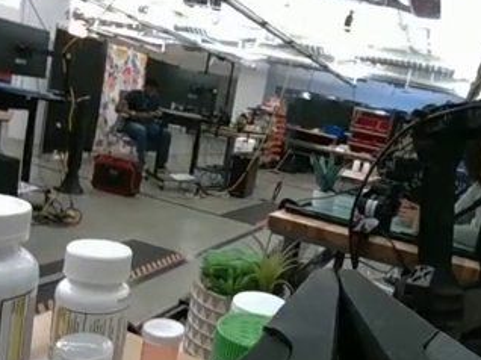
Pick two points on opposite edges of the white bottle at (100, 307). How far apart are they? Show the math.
Actual span ≈ 4.5 cm
Edge pixels: (55, 302), (126, 310)
Span in the image = sqrt((126 - 55)^2 + (310 - 302)^2) = 71 px
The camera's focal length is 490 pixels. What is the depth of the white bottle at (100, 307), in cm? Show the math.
Depth = focal length * actual span / span in the image = 490 * 4.5 / 71 = 31.1 cm
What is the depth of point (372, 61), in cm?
546.5
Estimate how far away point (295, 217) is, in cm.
189.0
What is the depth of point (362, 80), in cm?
560.3
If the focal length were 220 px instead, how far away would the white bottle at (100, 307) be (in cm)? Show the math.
Depth = focal length * actual span / span in the image = 220 * 4.5 / 71 = 13.9 cm
